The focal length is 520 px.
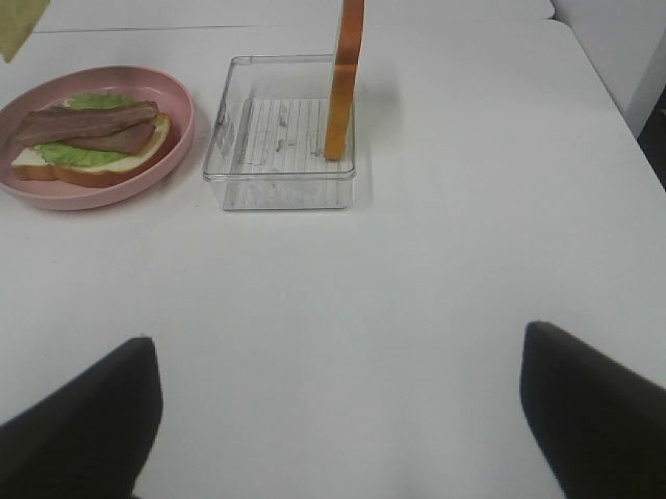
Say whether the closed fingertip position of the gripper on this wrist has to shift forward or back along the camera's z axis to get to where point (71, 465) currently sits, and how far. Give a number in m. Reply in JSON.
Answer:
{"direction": "back", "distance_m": 0.038}

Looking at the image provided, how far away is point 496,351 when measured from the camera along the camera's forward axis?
378 mm

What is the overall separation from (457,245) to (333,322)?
0.422 feet

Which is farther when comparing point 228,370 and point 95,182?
point 95,182

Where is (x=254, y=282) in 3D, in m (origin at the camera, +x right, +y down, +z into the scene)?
(-0.065, 0.042, 0.427)

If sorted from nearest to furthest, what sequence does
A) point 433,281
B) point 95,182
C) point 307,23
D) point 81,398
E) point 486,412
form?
point 81,398
point 486,412
point 433,281
point 95,182
point 307,23

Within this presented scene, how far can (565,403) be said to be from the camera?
0.333 feet

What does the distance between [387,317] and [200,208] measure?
0.674ft

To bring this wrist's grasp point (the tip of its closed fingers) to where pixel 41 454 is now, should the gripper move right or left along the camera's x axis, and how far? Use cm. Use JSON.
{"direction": "left", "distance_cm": 4.1}

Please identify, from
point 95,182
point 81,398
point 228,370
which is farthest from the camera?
point 95,182

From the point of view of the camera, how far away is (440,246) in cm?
44.4

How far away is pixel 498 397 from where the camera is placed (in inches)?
14.02

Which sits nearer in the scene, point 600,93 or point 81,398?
point 81,398

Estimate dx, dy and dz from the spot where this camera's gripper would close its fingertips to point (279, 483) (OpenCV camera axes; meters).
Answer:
(-0.034, 0.126, 0.205)

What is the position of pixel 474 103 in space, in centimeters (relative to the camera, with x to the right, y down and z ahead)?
(15.4, -14.0, 57.1)

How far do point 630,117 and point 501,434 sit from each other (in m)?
0.401

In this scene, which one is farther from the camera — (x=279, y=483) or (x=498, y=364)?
(x=498, y=364)

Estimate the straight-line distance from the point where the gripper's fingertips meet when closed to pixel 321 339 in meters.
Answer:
0.274

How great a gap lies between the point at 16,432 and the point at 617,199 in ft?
1.639

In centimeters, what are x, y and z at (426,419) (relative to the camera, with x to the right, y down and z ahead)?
(6.2, 12.6, 34.8)

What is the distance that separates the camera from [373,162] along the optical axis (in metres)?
0.516

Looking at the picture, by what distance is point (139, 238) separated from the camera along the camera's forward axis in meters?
0.462

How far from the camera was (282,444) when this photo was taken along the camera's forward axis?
34.1 cm

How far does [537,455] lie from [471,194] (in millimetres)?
231

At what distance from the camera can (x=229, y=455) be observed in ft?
1.110

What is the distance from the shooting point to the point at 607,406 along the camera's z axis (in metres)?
0.088

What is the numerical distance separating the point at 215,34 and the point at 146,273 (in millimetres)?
382
